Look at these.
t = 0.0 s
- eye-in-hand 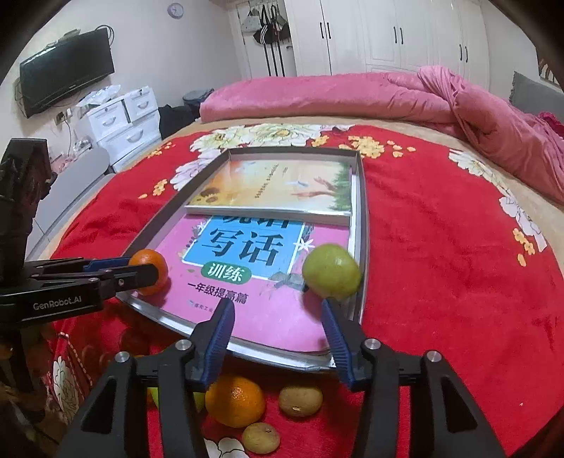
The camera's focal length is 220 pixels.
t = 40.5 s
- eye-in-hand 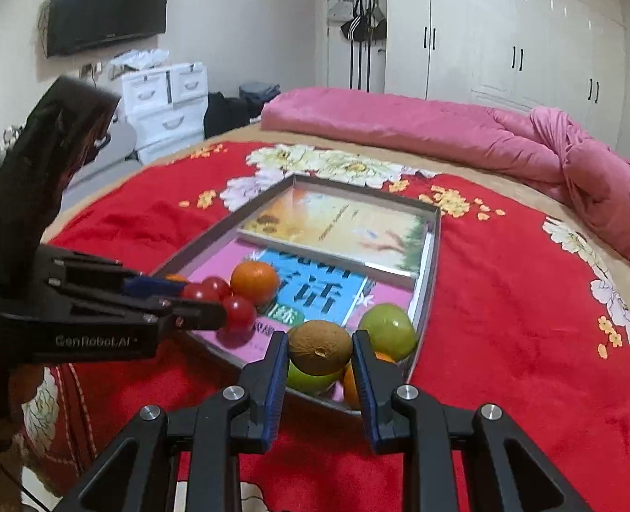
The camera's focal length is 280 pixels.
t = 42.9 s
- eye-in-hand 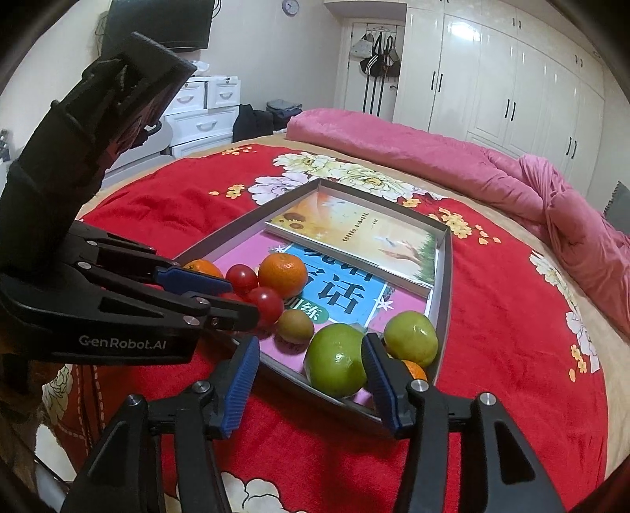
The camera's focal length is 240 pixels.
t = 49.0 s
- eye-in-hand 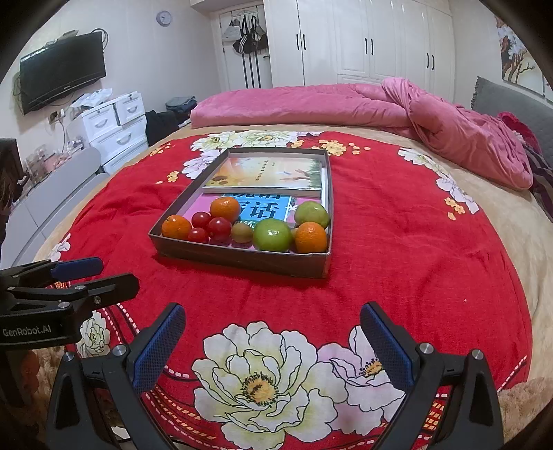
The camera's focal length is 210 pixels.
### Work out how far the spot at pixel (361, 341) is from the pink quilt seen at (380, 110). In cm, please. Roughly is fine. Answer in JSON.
{"result_cm": 79}

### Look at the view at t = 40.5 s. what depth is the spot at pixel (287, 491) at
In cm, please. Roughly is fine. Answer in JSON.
{"result_cm": 12}

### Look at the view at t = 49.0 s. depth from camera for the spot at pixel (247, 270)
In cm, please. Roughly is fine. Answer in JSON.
{"result_cm": 23}

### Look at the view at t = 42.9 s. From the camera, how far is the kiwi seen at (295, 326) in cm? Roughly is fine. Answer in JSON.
{"result_cm": 17}

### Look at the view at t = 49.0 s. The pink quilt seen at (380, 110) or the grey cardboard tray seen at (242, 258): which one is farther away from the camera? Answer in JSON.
{"result": "pink quilt"}

